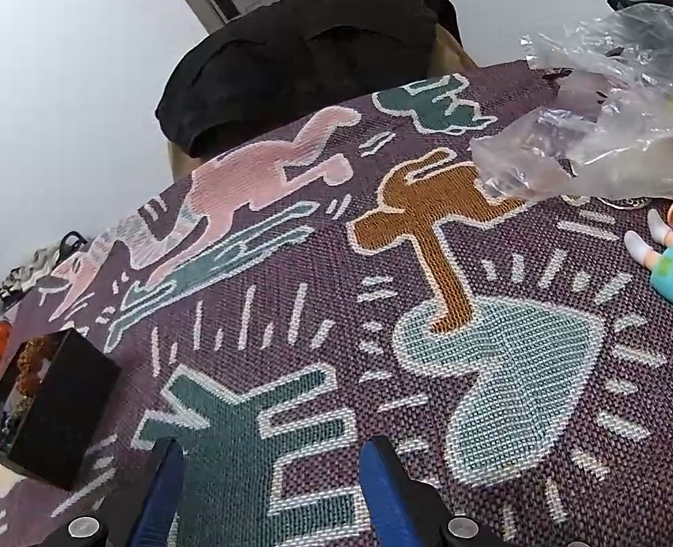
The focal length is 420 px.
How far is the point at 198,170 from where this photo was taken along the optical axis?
462 mm

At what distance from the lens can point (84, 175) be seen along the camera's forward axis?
1.595 m

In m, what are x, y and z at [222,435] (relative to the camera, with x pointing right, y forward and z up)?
(-0.065, 0.225, -0.094)

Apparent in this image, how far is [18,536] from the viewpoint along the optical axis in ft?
0.698

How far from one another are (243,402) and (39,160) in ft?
6.134

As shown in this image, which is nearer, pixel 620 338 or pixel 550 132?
pixel 620 338

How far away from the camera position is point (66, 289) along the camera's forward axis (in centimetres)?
49.3

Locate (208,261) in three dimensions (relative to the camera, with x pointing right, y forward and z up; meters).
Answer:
(-0.116, 0.374, 0.012)

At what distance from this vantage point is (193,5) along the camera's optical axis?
1295mm

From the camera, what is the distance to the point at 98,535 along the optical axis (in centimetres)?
6.0

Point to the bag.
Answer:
(656,103)

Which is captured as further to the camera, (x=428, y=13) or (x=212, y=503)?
(x=428, y=13)

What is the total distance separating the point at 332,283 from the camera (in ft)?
0.937

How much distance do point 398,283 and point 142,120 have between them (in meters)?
1.646

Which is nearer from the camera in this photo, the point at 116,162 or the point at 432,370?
the point at 432,370

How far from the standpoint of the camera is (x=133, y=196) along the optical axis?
1721 mm

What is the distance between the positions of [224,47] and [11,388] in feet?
1.904

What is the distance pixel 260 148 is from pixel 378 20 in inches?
11.39
